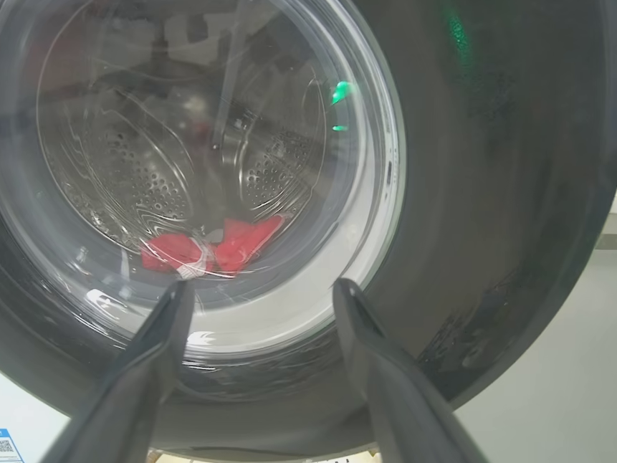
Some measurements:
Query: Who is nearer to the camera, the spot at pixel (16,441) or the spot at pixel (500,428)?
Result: spot at pixel (16,441)
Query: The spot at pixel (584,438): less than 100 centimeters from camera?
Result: Yes
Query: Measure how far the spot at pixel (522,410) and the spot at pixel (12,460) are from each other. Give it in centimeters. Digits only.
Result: 83.5
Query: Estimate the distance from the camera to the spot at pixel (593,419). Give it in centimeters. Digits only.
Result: 69.3
